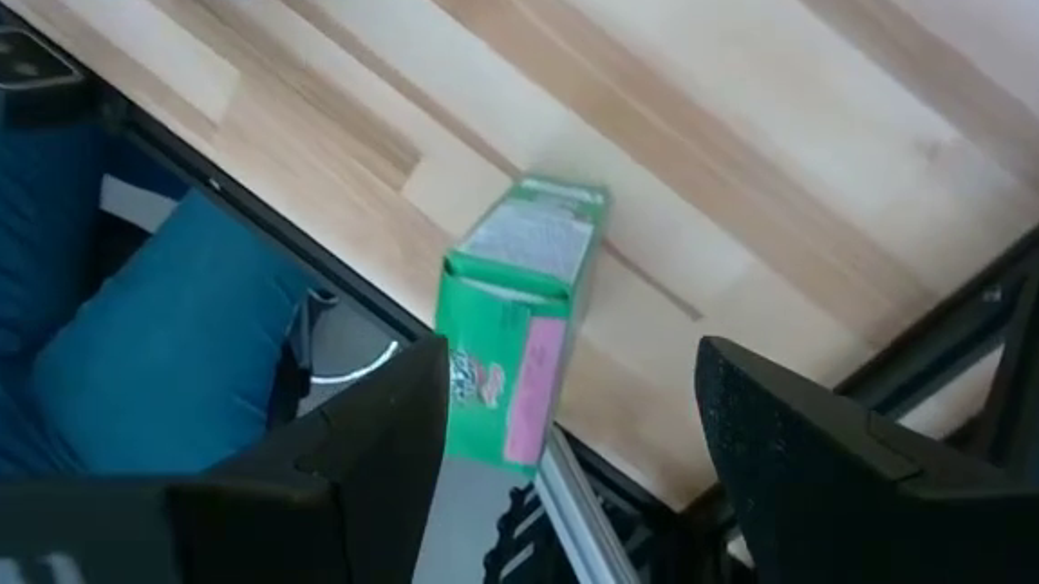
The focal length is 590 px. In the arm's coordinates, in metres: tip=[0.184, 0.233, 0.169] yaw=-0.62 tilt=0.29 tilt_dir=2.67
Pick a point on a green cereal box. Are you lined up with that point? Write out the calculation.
Green cereal box: at (521, 326)
Spot straight below the gripper: (658, 151)
Gap right in the picture: about -0.028 m
Gap up in the picture: about -0.029 m
Picture right, in the arm's axes = (cos(yaw), sin(yaw)) = (cos(-0.62), sin(-0.62)) = (0.814, -0.581)
Picture up, in the arm's axes = (-sin(yaw), cos(yaw)) = (0.581, 0.814)
Move = gap right * picture right + gap up * picture up = -0.028 * (0.814, -0.581) + (-0.029) * (0.581, 0.814) = (-0.040, -0.007) m
Goal = tip + move = (0.184, 0.233) + (-0.040, -0.007) = (0.144, 0.226) m
Distance to move = sqrt((-0.040)^2 + (-0.007)^2) = 0.041 m
Lined up (within 0.02 m)? 0.041 >= 0.02, so no
